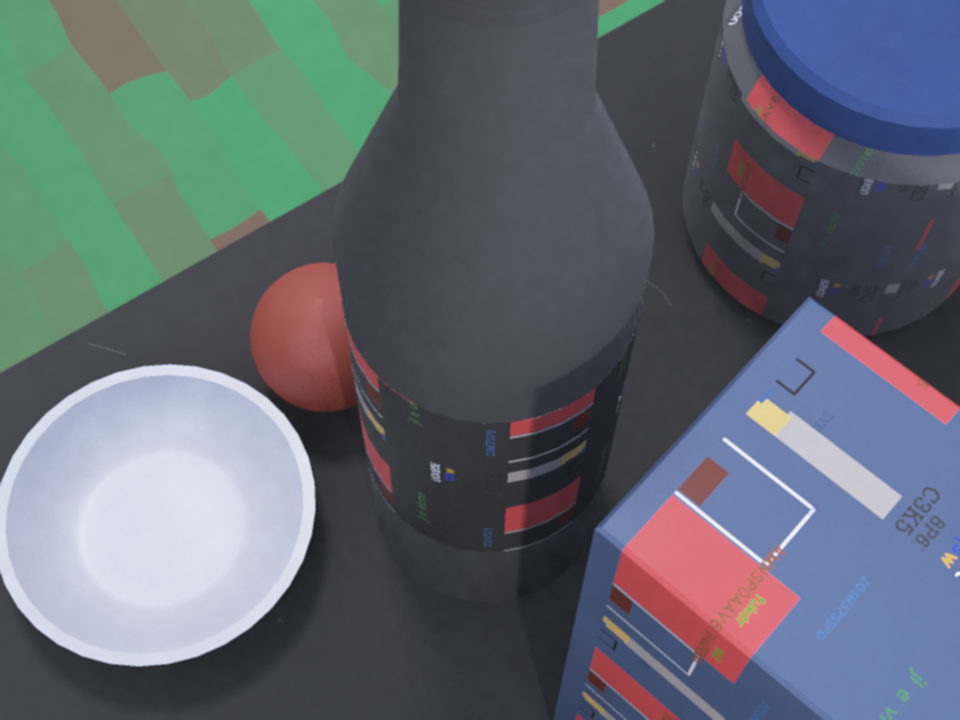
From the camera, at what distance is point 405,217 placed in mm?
248

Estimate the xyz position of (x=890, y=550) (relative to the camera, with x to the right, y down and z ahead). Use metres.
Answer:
(0.066, 0.031, 0.241)

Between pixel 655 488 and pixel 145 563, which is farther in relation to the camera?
pixel 145 563

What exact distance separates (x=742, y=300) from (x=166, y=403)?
0.162m

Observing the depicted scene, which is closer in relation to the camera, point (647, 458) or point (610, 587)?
point (610, 587)

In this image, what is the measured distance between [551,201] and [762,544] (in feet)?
0.213

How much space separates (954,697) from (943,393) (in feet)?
0.650

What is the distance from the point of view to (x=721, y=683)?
0.828 feet

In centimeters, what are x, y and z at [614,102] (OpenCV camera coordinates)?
(4.1, -7.9, 45.9)

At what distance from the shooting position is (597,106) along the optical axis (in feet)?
0.802

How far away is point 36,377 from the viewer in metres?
0.416

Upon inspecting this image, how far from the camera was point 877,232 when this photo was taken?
1.203 ft

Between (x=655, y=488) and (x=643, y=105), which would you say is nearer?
(x=655, y=488)

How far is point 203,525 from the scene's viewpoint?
0.393 meters

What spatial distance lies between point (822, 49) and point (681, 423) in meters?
0.116

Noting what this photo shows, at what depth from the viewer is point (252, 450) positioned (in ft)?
1.306

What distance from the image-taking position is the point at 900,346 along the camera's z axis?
0.422 meters

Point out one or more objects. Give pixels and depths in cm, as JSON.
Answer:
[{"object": "ball", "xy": [305, 340], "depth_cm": 38.0}]
